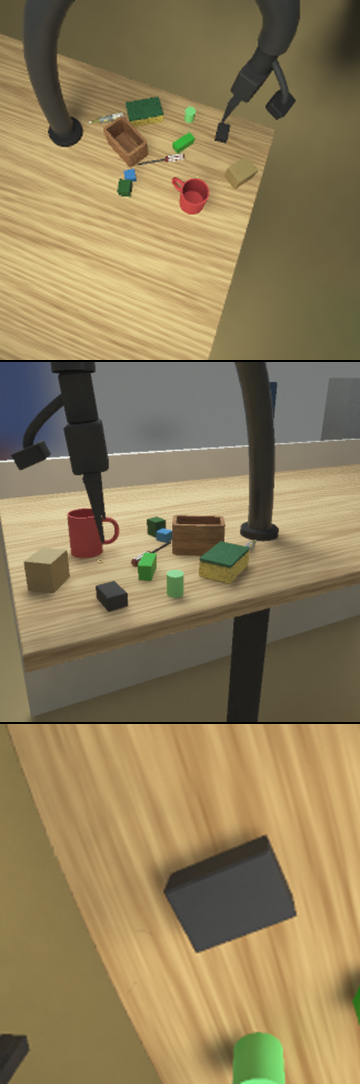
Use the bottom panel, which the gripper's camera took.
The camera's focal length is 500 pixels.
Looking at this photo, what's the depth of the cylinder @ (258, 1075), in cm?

In this image, the depth of the cylinder @ (258, 1075) is roughly 24.5 cm.

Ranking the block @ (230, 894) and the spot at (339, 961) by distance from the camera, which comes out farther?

In terms of distance to the camera, between the block @ (230, 894) and the spot at (339, 961) the larger belongs to the spot at (339, 961).

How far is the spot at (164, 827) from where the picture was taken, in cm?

In this image, the depth of the spot at (164, 827) is roughly 23.5 cm.

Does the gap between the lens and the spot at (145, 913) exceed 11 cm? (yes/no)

yes

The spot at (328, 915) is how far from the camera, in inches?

Along the camera's viewing axis, the spot at (328, 915) is 9.5 in out.

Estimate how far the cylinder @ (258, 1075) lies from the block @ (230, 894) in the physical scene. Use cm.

The distance separating the block @ (230, 894) and the cylinder @ (258, 1075) is roughly 9.9 cm.

